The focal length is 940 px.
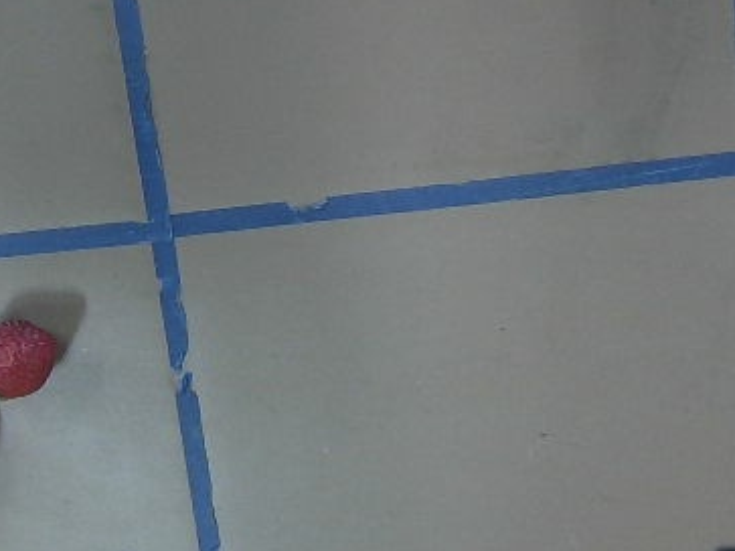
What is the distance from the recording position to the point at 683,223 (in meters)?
0.38

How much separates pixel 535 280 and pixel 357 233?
0.08m

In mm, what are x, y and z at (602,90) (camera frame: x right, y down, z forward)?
(93, -73, 370)

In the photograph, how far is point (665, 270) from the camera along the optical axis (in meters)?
0.39

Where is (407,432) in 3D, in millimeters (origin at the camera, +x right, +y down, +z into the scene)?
(17, 67, 407)

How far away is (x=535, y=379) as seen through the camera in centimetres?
40.0

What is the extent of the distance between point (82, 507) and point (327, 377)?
0.13 metres

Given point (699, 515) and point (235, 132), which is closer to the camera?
point (235, 132)

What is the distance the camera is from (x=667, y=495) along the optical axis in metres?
0.41

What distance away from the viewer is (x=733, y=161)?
1.235 feet

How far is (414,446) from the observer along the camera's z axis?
40.9 centimetres

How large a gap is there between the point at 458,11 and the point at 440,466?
0.628ft

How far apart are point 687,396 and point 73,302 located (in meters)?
0.26

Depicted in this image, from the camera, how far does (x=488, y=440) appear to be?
407 millimetres

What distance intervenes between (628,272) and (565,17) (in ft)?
0.35

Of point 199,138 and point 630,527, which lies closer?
point 199,138

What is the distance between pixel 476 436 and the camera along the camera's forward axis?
0.41 metres

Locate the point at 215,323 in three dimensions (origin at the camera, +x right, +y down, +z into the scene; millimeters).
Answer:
(-64, 20, 397)

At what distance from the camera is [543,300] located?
0.39 metres

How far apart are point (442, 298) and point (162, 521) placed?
0.523 ft

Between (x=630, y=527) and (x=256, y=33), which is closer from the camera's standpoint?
(x=256, y=33)
